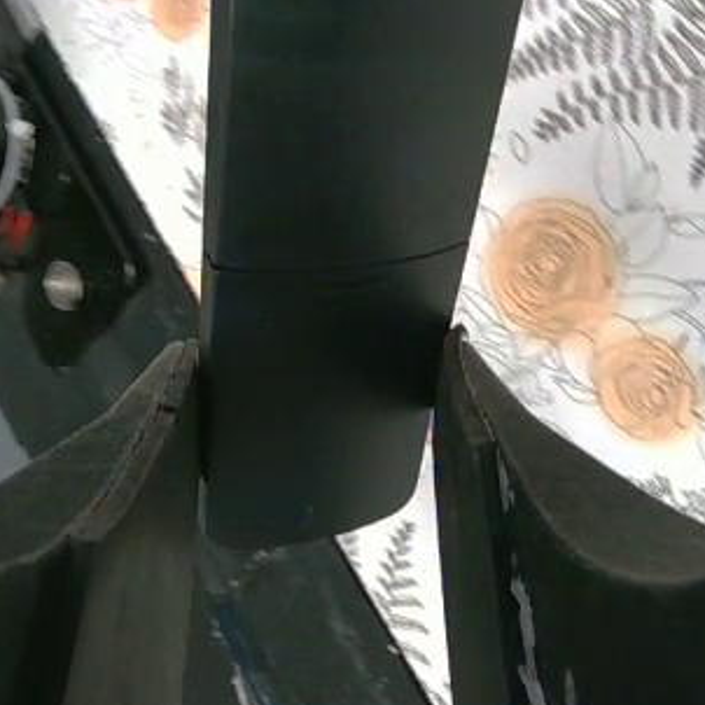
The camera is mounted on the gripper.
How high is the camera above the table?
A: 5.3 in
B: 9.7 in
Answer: B
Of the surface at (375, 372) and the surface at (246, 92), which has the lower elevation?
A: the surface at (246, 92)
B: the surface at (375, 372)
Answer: B
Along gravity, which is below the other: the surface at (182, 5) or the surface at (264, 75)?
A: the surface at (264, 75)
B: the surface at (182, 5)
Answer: B
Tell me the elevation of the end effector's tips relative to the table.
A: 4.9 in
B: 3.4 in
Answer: A
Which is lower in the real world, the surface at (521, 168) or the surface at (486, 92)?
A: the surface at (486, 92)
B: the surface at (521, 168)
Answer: B
